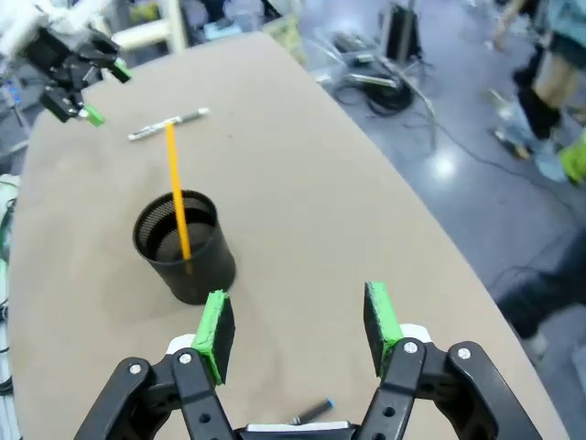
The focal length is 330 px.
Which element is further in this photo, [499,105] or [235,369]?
[499,105]

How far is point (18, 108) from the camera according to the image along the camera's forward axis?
1.606 m

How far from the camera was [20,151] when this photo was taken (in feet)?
5.658

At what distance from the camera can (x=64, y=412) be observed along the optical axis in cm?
26.5

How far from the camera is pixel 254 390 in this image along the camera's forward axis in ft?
0.965

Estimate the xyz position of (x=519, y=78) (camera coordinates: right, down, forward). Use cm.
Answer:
(186.4, -122.8, 208.8)

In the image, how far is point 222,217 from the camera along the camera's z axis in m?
0.404

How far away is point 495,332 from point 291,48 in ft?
7.195

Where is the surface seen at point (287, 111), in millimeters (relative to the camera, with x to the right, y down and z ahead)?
(-11, -188, 518)

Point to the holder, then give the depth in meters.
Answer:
(203,269), 0.293 meters

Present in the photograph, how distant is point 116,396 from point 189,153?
1.429ft

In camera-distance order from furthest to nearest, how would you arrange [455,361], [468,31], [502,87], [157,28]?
[468,31] → [502,87] → [157,28] → [455,361]

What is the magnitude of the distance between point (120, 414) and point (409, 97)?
84.63 inches

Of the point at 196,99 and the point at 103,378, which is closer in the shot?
the point at 103,378

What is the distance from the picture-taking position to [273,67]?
1.966ft

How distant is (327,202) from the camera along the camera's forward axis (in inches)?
16.31

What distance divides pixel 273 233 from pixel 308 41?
2324 mm

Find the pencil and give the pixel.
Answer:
(177, 188)

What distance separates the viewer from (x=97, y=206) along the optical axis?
1.379ft
